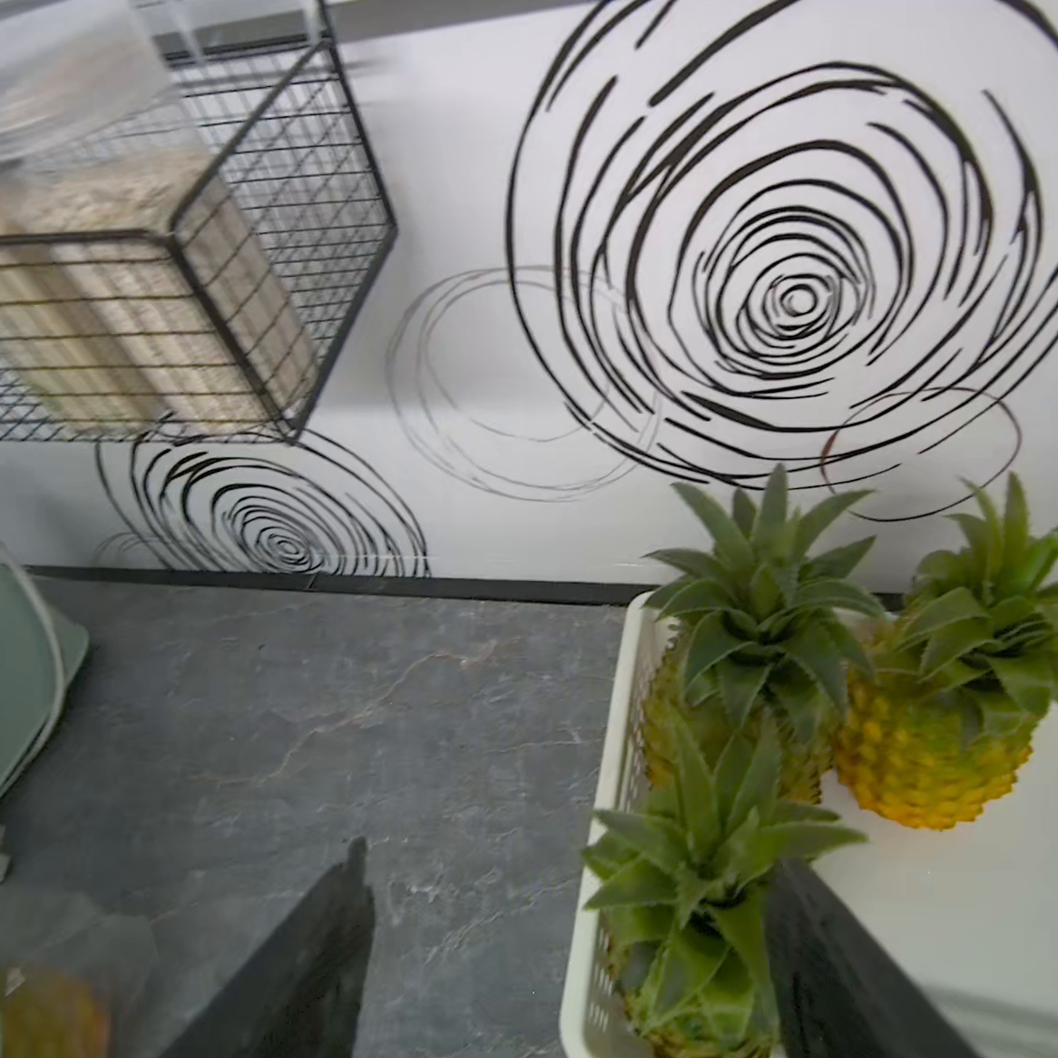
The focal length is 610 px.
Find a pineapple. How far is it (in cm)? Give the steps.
Pixel: (759, 655)
Edges: (750, 736), (779, 468)
Apparent size = sqrt((779 - 750)**2 + (736 - 468)**2) = 270 px
Physical size ~ 11.2 cm
Depth = focal length * physical size / apparent size = 610 * 11.2 / 270 = 25.3 cm
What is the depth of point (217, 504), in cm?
58.1
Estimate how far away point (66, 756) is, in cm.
51.0
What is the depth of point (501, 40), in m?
0.290
